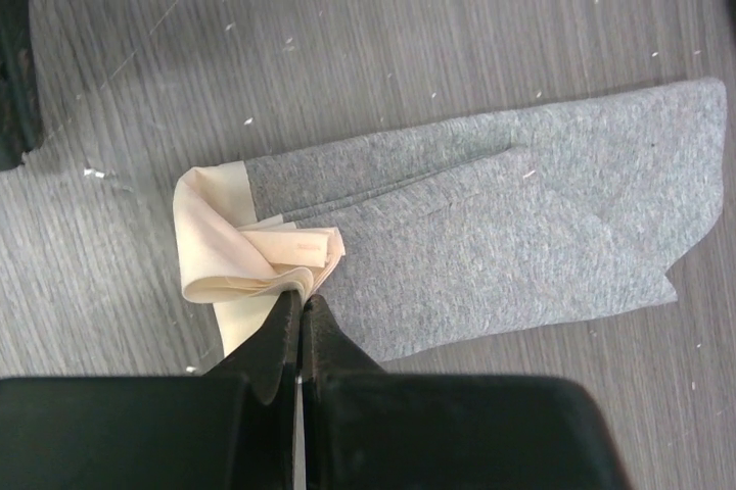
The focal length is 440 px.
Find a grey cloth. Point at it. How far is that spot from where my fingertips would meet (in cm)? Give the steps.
Where the fingertips would meet: at (299, 304), depth ≈ 14.9 cm
Grey cloth: at (519, 216), depth ≈ 19.8 cm
Forward = object depth - fingertip depth = 19.8 - 14.9 = 4.9 cm
Right of the fingertips ≈ 9.8 cm
Down from the fingertips ≈ -3.3 cm
Distance = √(forward² + right² + down²) = √(4.9² + 9.8² + (-3.3)²) = 11.4 cm
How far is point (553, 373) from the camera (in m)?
0.21
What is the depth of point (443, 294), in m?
0.19
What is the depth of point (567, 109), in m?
0.20
